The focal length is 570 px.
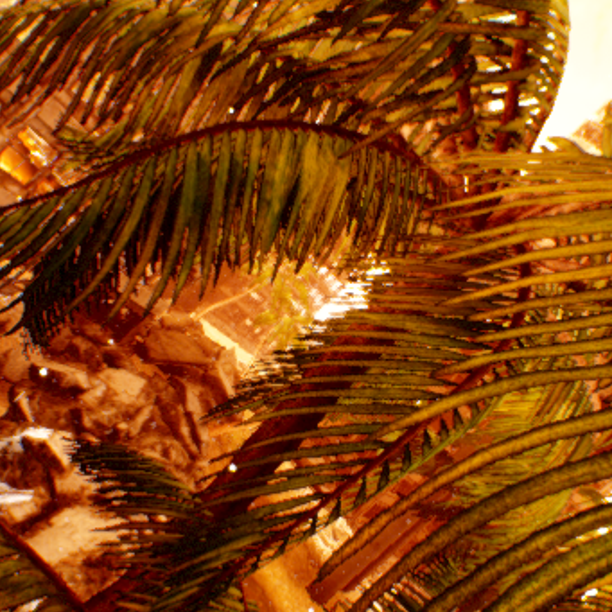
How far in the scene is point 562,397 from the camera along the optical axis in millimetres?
4032

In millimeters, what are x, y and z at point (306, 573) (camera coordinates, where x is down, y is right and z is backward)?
(15389, 21, -31682)

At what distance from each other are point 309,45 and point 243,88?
0.95 meters

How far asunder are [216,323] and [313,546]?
3303cm

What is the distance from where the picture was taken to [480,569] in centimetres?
106

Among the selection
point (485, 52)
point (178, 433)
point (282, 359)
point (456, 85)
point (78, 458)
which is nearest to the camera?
point (78, 458)

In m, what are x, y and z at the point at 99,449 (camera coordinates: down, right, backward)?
(0.62, -0.87, -2.40)

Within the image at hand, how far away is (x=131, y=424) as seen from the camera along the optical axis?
784 inches

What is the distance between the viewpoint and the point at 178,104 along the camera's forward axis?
439 cm

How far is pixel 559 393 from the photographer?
4001 millimetres

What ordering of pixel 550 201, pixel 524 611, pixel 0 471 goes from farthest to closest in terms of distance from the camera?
1. pixel 0 471
2. pixel 550 201
3. pixel 524 611

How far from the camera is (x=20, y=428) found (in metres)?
15.2

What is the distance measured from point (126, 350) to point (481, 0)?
2444 centimetres

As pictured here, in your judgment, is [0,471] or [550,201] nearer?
[550,201]

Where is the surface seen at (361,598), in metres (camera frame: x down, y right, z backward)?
(0.59, 0.11, -1.11)

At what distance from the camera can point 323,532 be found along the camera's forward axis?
120 feet

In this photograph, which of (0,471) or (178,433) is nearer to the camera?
(0,471)

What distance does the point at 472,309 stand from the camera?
231 centimetres

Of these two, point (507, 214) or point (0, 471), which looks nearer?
point (507, 214)

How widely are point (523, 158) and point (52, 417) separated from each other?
18.3m

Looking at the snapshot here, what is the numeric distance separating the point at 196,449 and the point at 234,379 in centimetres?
1328

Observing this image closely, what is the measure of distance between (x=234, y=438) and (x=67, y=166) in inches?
1004

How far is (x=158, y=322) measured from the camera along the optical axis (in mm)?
32665
